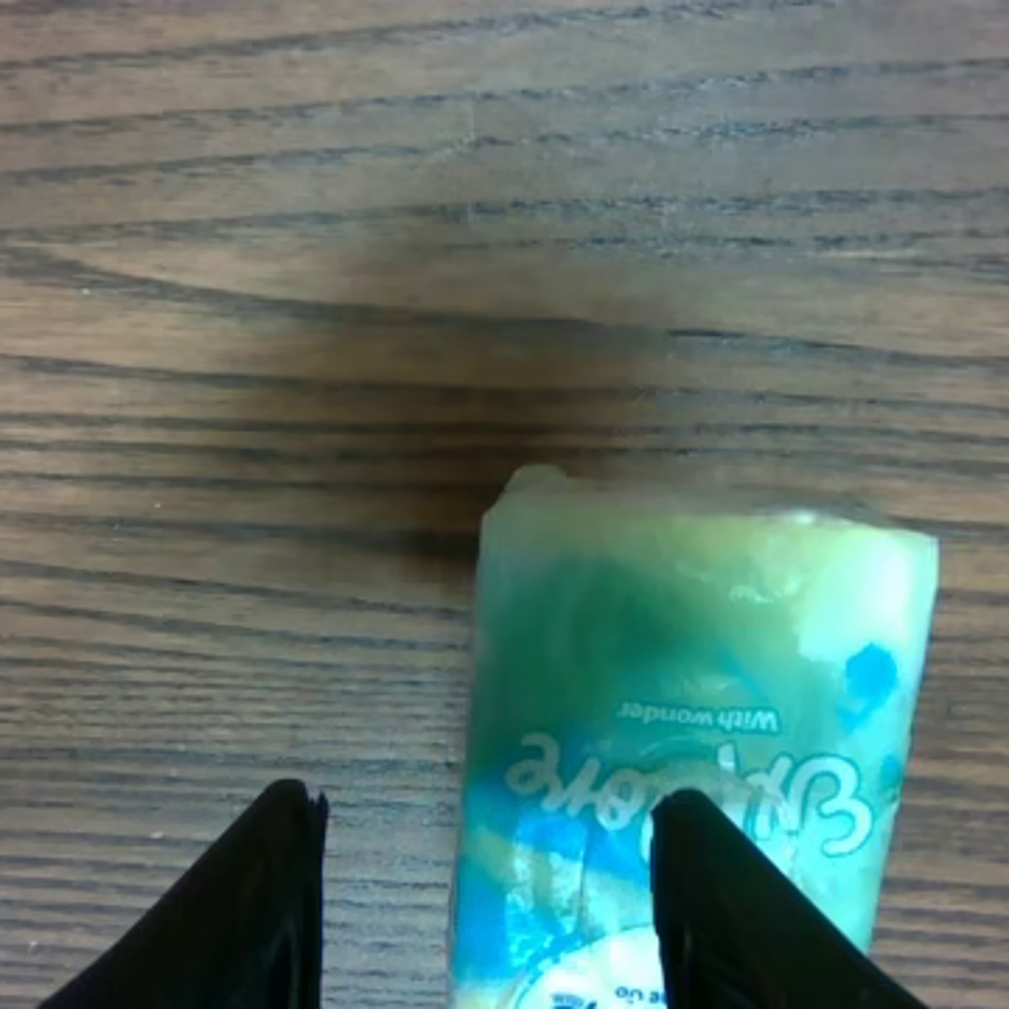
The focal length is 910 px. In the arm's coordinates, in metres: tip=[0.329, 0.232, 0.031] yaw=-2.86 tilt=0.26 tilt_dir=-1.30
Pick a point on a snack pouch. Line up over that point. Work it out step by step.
Snack pouch: pixel (704, 632)
Going straight down, the gripper lands at: (510, 833)
Gap right in the picture: about 0.018 m
Gap up in the picture: about 0.024 m
Picture right, in the arm's axes = (cos(yaw), sin(yaw)) = (cos(-2.86), sin(-2.86)) = (-0.961, -0.278)
Picture up, in the arm's axes = (-sin(yaw), cos(yaw)) = (0.278, -0.961)
Move = gap right * picture right + gap up * picture up = 0.018 * (-0.961, -0.278) + 0.024 * (0.278, -0.961) = (-0.011, -0.028) m
Goal = tip + move = (0.329, 0.232) + (-0.011, -0.028) = (0.318, 0.204) m
Length of the move = sqrt((-0.011)^2 + (-0.028)^2) = 0.030 m
Lined up already (within 0.02 m)? 0.030 >= 0.02, so no
